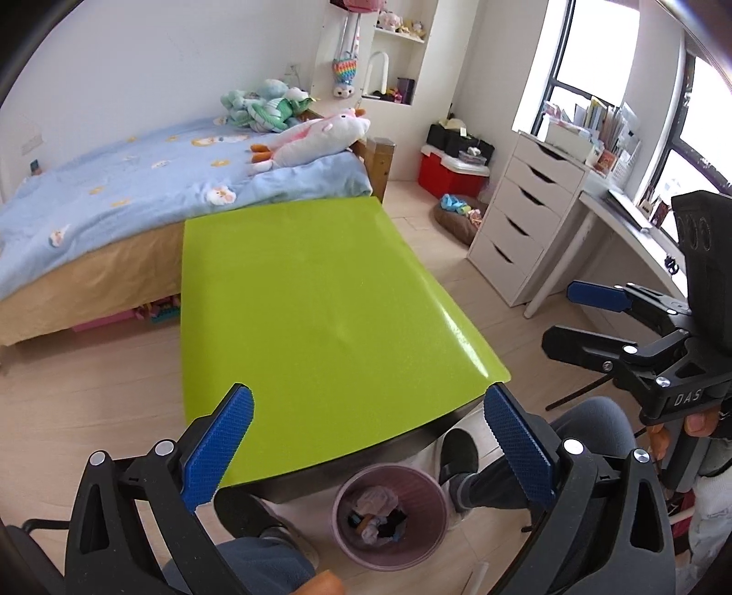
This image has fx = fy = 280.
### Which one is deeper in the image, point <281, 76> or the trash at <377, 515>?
Point <281, 76>

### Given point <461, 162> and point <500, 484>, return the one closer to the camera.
Point <500, 484>

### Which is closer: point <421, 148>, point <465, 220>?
Point <465, 220>

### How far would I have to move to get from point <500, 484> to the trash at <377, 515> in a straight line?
0.29 m

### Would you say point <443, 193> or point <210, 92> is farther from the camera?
Point <443, 193>

